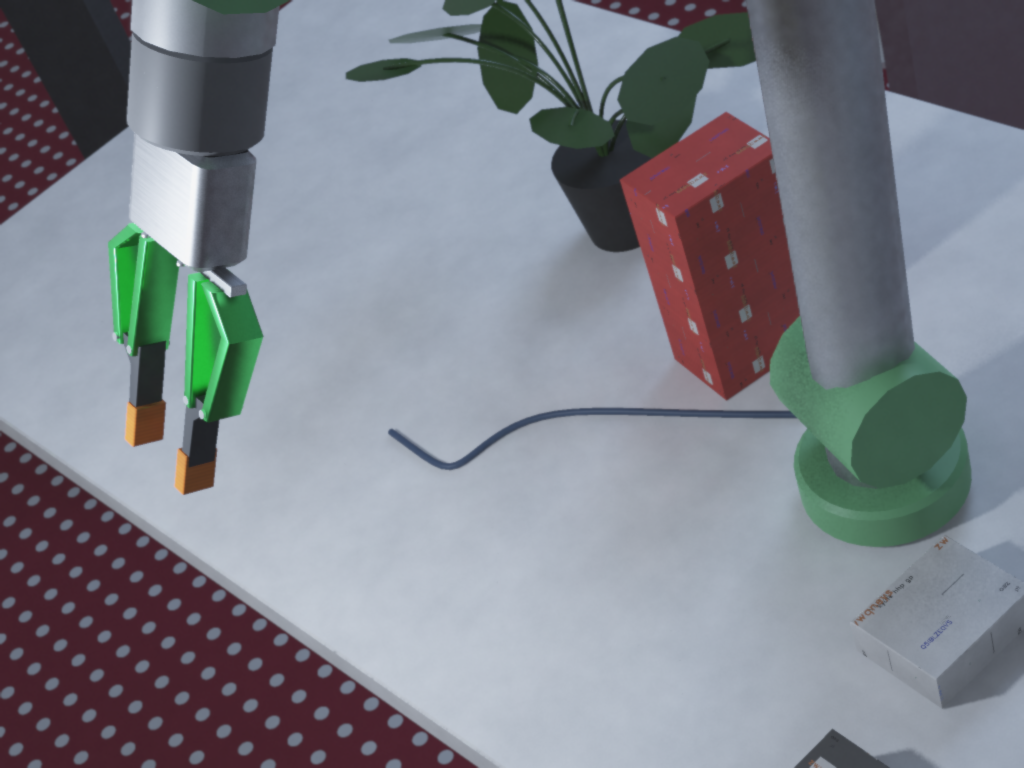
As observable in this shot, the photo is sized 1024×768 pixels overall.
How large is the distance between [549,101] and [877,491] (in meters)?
0.62

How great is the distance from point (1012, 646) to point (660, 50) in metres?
0.51

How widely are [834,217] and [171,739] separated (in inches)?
67.57

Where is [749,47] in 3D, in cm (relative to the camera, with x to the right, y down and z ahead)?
(18.6, -26.4, 140.7)

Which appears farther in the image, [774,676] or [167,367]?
[167,367]

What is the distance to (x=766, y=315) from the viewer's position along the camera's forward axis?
1.30 m

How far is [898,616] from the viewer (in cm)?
110.5

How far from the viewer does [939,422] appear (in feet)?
3.72

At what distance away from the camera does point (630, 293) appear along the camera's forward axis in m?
1.44

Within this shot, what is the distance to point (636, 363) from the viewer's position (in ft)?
4.51

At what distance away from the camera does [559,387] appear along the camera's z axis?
1381 mm

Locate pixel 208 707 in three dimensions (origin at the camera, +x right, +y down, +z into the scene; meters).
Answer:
(-0.426, 0.454, 2.519)

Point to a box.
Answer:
(716, 251)

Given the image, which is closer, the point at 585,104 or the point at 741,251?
the point at 741,251

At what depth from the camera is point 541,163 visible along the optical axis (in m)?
1.59

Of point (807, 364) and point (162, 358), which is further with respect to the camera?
point (807, 364)

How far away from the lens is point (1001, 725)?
106.7cm

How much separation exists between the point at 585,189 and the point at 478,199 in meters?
0.19
